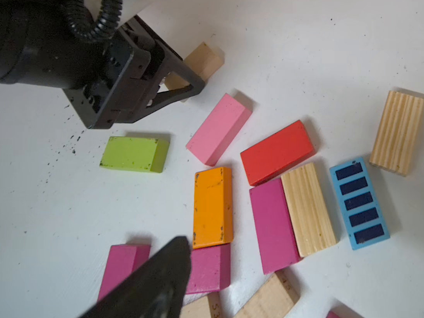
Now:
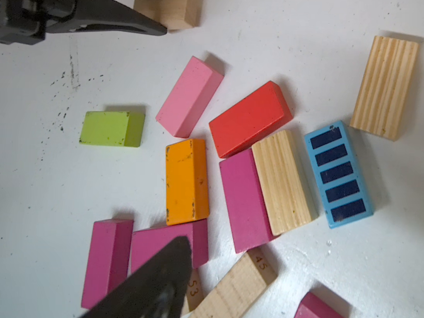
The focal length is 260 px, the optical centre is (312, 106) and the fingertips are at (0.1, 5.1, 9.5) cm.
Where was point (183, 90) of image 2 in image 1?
[216, 123]
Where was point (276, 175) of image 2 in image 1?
[304, 202]
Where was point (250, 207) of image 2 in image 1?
[278, 231]
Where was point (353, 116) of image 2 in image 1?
[372, 153]
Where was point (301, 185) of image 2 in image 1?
[327, 211]
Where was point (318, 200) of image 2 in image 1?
[342, 225]
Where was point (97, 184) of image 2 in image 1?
[112, 208]
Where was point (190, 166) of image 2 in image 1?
[220, 192]
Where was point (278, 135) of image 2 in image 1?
[306, 167]
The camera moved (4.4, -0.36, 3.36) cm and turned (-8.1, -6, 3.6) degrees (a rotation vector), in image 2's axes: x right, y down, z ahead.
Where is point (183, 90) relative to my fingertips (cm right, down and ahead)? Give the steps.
Match in image 1: (216, 123)
Lens distortion: small
With the camera's turn undone = (216, 123) rotated by (8.1, 6, -3.6) degrees = (246, 91)
Parallax in x = 246 - 183 = 63 px
Pixels from centre = 246 - 312 = -66 px
Depth = (focal length × move right - pixels from centre × move ahead) / parallax = (260 × 4.4 - (-66) × 3.36) / 63 = (1144 - (-221.76)) / 63 = 1365.76 / 63 = 21.7 cm
Right of the camera ≈ -10.8 cm
Down from the camera ≈ -1.2 cm
Offset = (right, down, depth) - fingertips = (-10.8, -1.2, 21.7) - (0.1, 5.1, 9.5) = (-10.9, -6.3, 12.2) cm
Would closing now pinch that exact spot? no
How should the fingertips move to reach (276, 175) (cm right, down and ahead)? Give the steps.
Match in image 1: (304, 202)
Lens distortion: small
With the camera's turn undone = (304, 202) rotated by (8.1, 6, -3.6) degrees = (336, 162)
Parallax in x = 336 - 276 = 60 px
Pixels from centre = 336 - 312 = 24 px
Depth = (focal length × move right - pixels from centre × move ahead) / parallax = (260 × 4.4 - 24 × 3.36) / 60 = (1144 - 80.64) / 60 = 1063.36 / 60 = 17.7 cm
Right of the camera ≈ -2.5 cm
Down from the camera ≈ 4.4 cm
Offset = (right, down, depth) - fingertips = (-2.5, 4.4, 17.7) - (0.1, 5.1, 9.5) = (-2.6, -0.7, 8.2) cm
Would closing now pinch that exact spot? no
